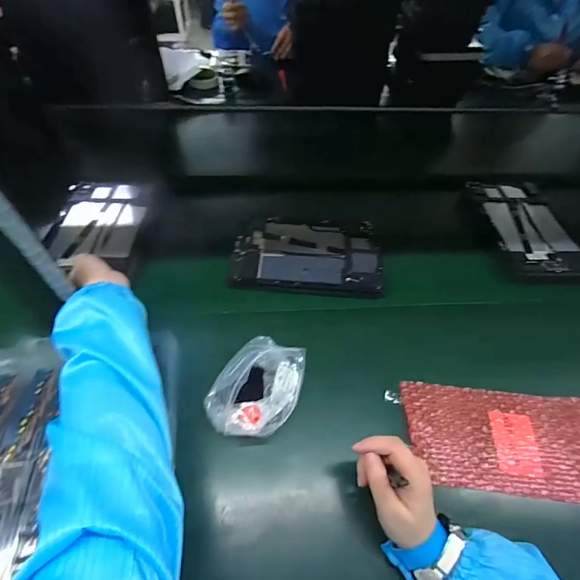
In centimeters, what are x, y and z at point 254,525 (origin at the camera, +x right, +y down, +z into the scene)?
(-3.7, 25.0, 36.2)

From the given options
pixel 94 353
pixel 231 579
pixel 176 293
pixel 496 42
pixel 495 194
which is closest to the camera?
pixel 94 353

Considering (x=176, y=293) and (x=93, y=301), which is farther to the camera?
(x=176, y=293)

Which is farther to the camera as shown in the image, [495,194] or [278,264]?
[495,194]

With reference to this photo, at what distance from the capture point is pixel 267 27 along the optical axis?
1.12 m

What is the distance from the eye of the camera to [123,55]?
788 mm

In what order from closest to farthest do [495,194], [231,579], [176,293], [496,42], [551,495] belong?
1. [231,579]
2. [551,495]
3. [176,293]
4. [495,194]
5. [496,42]

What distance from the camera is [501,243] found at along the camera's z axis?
58.5cm

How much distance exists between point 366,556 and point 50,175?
3.252ft

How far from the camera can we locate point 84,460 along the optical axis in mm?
239

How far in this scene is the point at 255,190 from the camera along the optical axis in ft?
3.34

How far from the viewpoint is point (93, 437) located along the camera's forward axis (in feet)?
0.84

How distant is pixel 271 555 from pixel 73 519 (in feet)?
0.78

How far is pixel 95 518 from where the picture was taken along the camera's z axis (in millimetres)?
206

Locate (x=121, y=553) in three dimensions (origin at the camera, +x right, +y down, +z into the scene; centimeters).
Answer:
(-10.5, 16.4, 21.3)

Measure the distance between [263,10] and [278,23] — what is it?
76 millimetres

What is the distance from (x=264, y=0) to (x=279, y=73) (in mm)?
273

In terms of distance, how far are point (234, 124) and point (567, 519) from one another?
1.02m

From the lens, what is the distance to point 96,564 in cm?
20.4

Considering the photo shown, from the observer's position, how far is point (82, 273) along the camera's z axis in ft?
1.41

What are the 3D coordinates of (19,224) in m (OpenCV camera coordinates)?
(-0.253, -0.061, 0.319)

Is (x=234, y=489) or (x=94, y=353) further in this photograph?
(x=234, y=489)

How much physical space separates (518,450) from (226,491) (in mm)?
345
